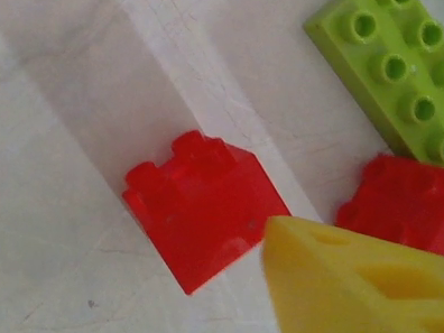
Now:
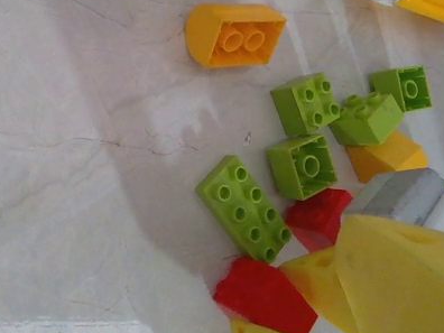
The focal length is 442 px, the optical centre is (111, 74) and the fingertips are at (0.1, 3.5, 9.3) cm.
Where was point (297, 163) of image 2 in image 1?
out of view
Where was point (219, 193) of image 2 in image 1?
[353, 27]
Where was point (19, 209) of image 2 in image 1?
out of view
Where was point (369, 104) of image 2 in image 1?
out of view
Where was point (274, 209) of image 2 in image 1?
out of view
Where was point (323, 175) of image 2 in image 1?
out of view
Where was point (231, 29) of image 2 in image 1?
out of view
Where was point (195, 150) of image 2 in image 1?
out of view
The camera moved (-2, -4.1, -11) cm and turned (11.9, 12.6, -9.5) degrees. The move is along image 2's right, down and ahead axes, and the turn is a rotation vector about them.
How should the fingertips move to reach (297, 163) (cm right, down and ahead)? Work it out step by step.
In image 1: out of view, so can't triangulate
Depth ≈ 26.6 cm
Right of the camera = (x - centre x) * depth / focal length = (297 - 111) * 26.6 / 442 = 11.2 cm
Down from the camera = (y - centre y) * depth / focal length = (163 - 74) * 26.6 / 442 = 5.4 cm
Offset = (right, down, depth) - fingertips = (11.2, 5.4, 26.6) - (0.1, 3.5, 9.3) = (11.1, 1.9, 17.3) cm
Between the fingers? no
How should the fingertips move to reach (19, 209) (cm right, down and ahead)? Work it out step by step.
In image 1: out of view, so can't triangulate
Depth ≈ 21.8 cm
Right of the camera = (x - centre x) * depth / focal length = (19 - 111) * 21.8 / 442 = -4.5 cm
Down from the camera = (y - centre y) * depth / focal length = (209 - 74) * 21.8 / 442 = 6.7 cm
Offset = (right, down, depth) - fingertips = (-4.5, 6.7, 21.8) - (0.1, 3.5, 9.3) = (-4.6, 3.2, 12.5) cm
Between the fingers? no
